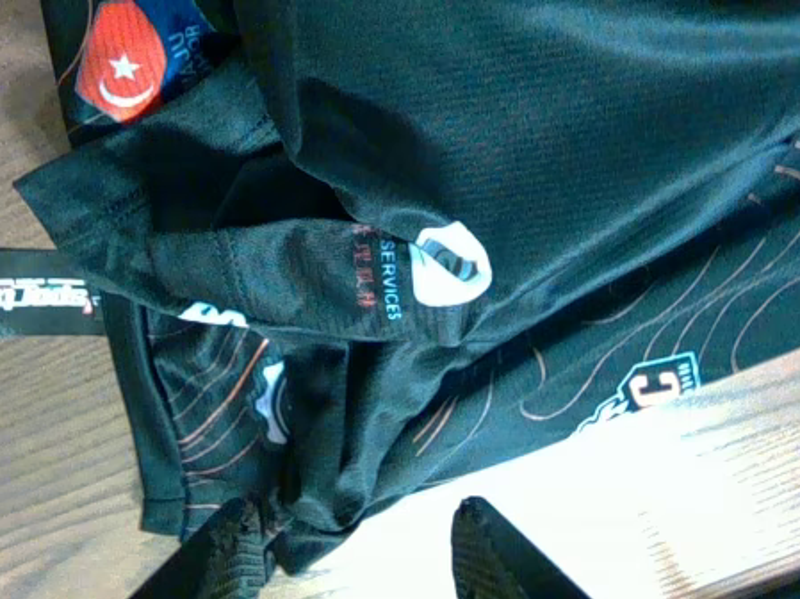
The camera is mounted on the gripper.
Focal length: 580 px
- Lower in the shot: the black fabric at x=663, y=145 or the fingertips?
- the fingertips
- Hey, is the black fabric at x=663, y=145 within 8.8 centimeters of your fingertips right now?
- no
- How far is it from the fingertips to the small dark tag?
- 14.5 centimeters
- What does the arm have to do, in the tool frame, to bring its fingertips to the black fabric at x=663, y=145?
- right: 8.4 centimeters, then up: 4.6 centimeters, then forward: 9.2 centimeters
